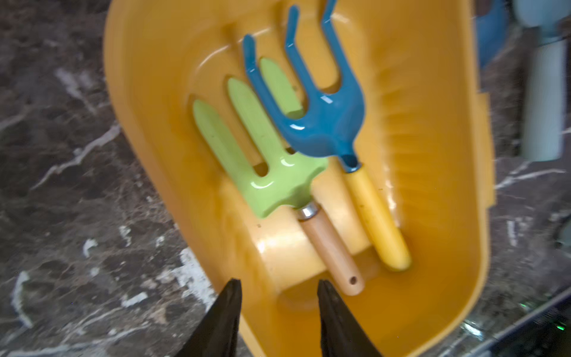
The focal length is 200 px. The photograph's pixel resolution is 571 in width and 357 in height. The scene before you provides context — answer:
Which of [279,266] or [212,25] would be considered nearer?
[212,25]

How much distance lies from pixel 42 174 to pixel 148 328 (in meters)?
0.130

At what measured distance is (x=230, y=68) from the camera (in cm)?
13.7

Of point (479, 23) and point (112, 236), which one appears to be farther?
point (479, 23)

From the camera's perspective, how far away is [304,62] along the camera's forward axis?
0.479 feet

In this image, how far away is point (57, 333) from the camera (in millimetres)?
147

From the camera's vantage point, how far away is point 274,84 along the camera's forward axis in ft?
0.459

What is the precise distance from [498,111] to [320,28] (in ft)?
0.666

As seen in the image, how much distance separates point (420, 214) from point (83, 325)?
0.276 m

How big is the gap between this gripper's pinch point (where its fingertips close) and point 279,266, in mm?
77

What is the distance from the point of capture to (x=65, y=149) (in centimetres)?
12.6

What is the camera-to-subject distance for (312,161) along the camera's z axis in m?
0.153

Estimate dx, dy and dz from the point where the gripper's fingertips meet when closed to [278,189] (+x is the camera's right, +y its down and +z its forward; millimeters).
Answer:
(-1, -42, 55)

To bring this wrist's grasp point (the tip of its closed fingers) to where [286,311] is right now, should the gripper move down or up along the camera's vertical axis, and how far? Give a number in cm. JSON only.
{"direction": "down", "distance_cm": 5.6}

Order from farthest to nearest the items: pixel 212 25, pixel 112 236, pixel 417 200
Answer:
1. pixel 417 200
2. pixel 112 236
3. pixel 212 25

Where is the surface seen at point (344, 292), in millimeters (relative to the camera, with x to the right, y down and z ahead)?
(55, 91, 169)

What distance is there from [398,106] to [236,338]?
0.564 feet

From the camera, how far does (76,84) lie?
12.1 cm

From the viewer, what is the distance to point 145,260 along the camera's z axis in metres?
0.151

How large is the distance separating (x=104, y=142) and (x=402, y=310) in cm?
24.2

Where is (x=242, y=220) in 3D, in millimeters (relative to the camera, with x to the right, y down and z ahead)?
(-28, 31, 156)

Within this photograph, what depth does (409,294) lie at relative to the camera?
160 mm

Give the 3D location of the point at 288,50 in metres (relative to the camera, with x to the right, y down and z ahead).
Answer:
(0.007, -0.083, 0.139)

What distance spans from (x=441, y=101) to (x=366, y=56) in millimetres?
62

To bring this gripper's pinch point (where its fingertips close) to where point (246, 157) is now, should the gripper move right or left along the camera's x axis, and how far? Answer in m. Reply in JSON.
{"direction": "left", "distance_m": 0.024}

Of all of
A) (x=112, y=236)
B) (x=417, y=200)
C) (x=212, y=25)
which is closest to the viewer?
(x=212, y=25)
